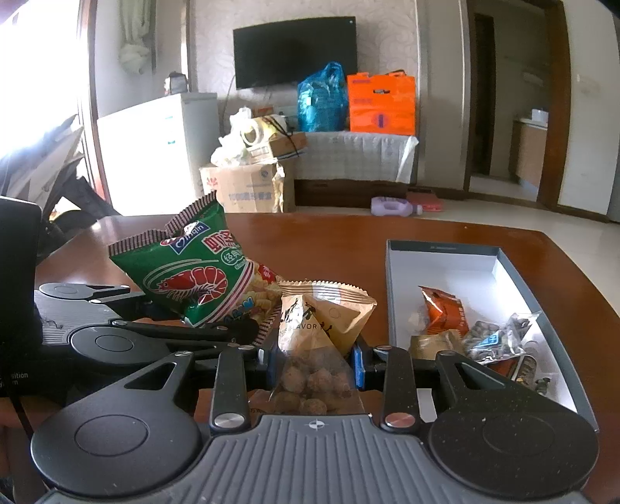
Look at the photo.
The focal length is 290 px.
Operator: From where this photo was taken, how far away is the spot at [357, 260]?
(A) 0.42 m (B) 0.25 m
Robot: A
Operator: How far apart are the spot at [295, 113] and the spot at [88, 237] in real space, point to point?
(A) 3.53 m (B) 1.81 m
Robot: B
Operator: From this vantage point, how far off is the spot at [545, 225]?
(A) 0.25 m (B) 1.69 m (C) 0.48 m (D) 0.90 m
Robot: B
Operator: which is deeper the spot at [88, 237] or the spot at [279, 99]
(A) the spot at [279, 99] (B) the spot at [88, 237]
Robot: A
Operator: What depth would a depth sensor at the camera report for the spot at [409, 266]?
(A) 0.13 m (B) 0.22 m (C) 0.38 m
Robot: C
